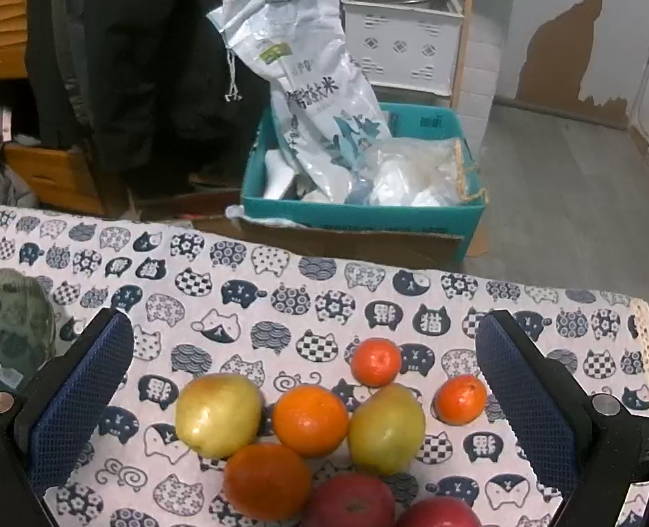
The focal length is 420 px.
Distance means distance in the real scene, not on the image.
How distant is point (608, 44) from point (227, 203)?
1.544 m

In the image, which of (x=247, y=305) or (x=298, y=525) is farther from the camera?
(x=247, y=305)

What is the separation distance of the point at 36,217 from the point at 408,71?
679 mm

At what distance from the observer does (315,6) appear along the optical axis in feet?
1.882

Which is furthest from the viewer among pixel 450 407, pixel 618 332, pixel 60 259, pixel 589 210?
pixel 589 210

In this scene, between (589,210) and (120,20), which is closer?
(120,20)

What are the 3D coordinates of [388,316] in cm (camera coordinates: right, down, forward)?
(6.7, 5.6, 43.6)

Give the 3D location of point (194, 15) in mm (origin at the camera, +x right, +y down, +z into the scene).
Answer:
(-205, -386, 561)

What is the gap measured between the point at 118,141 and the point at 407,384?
1.912 feet

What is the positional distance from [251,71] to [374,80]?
0.268m

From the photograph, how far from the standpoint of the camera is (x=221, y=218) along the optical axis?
2.717 ft

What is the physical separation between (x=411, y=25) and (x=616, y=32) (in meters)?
1.212

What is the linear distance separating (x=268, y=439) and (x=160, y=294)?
0.621 feet

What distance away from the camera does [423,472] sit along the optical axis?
341 mm

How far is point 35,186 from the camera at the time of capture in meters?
0.946

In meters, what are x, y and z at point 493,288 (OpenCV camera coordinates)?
(0.184, 0.031, 0.438)

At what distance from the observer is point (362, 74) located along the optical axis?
2.196 ft

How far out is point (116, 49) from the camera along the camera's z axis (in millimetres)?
517

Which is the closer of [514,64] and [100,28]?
[100,28]

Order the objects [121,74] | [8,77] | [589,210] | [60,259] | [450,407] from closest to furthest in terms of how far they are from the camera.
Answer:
1. [450,407]
2. [60,259]
3. [121,74]
4. [8,77]
5. [589,210]

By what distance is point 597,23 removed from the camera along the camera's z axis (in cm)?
117.4

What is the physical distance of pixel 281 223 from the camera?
1.953ft

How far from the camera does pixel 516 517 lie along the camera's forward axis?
0.985ft
